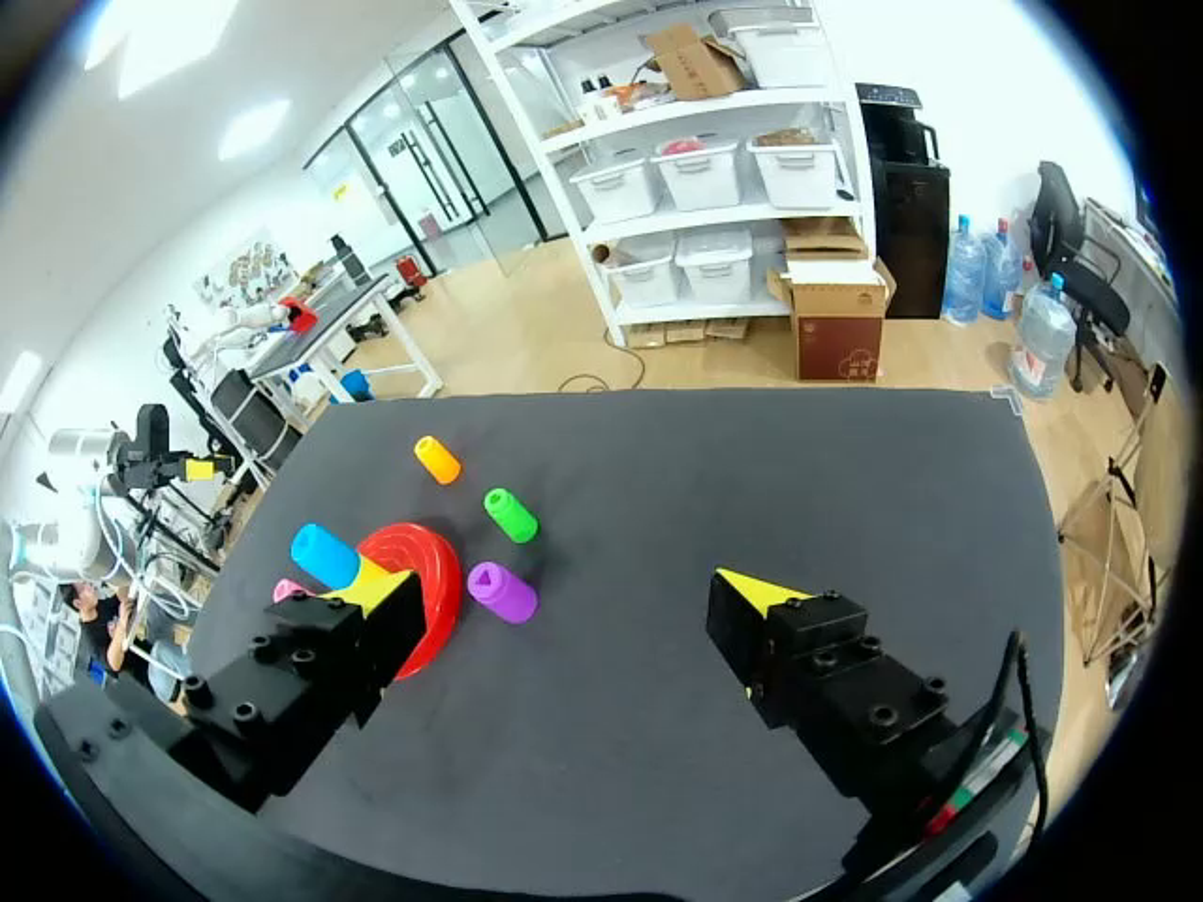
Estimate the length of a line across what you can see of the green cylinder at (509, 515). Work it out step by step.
Physical size ≈ 5.8 cm
Edges: (487, 493), (532, 538)
Size in pixels = sqrt((532 - 487)^2 + (538 - 493)^2) = 64 px
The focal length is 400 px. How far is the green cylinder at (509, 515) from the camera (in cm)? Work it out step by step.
Distance = focal length * physical size / size in pixels = 400 * 5.8 / 64 = 36.2 cm
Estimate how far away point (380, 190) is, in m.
3.600
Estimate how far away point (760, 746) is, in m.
0.173
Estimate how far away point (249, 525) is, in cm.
60.1
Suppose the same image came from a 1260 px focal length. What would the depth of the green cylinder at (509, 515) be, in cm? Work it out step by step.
Distance = focal length * physical size / size in pixels = 1260 * 5.8 / 64 = 114.2 cm
